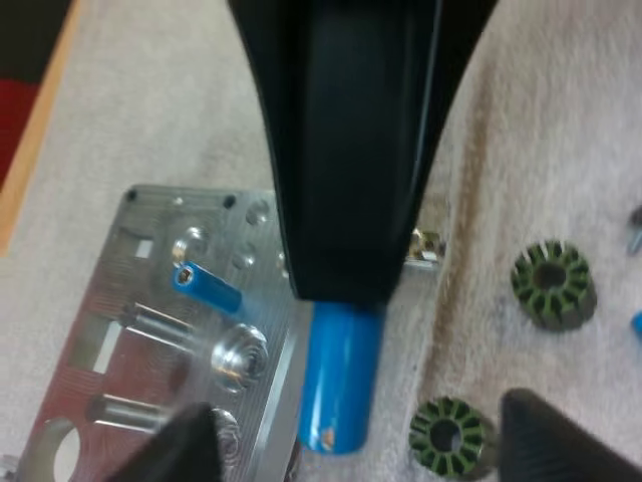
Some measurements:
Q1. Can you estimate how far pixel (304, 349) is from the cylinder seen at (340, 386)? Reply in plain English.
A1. Straight line: 23.1 centimeters.

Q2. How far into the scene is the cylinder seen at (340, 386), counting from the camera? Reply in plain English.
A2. It's about 13.9 centimeters away.

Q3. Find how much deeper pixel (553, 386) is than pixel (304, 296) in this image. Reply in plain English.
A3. The gap is 20.4 centimeters.

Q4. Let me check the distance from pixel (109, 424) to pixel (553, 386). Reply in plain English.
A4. Straight line: 24.8 centimeters.

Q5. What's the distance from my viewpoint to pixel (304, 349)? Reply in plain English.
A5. 36.8 centimeters from the camera.

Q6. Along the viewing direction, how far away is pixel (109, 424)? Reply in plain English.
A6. The camera is 34.9 centimeters from pixel (109, 424).

